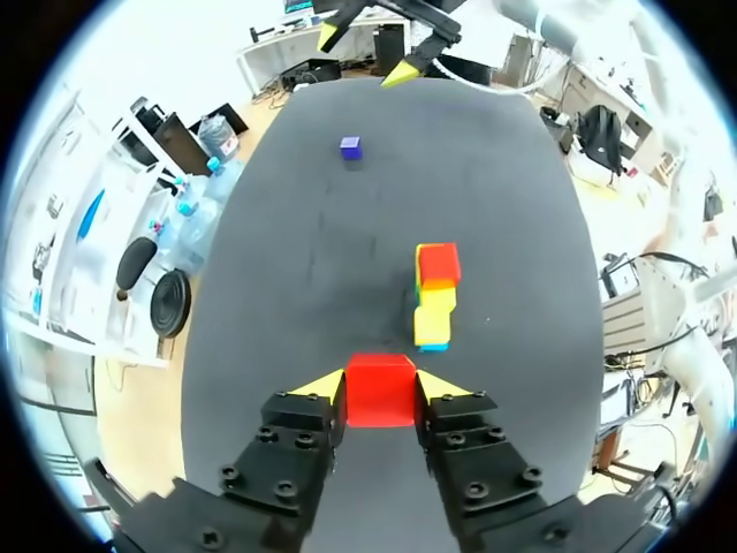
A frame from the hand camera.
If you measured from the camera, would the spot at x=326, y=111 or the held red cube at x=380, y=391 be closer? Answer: held red cube at x=380, y=391
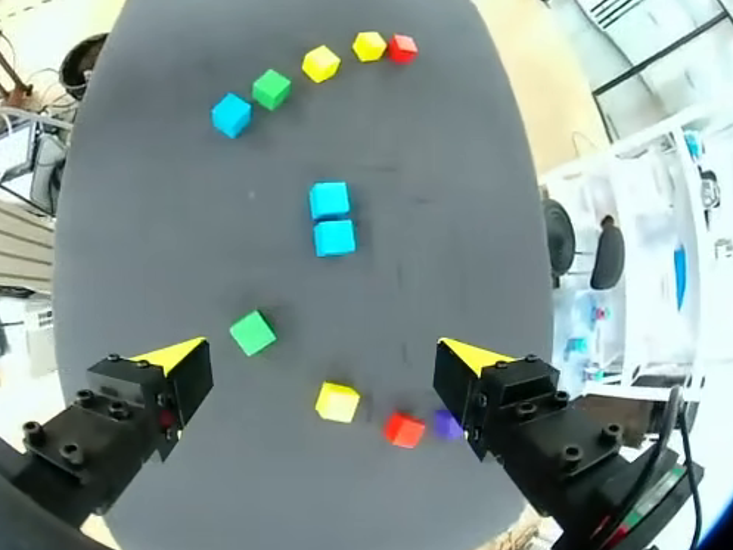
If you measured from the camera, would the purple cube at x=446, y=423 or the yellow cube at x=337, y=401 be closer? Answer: yellow cube
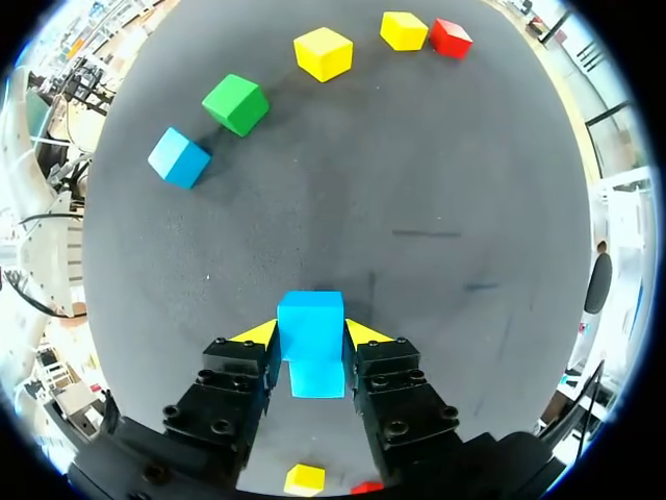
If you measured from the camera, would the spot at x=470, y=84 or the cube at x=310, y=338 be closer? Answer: cube at x=310, y=338
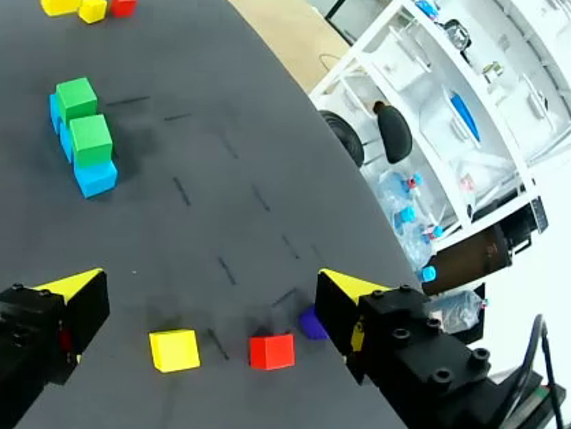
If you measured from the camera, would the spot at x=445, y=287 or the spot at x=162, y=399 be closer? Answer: spot at x=162, y=399
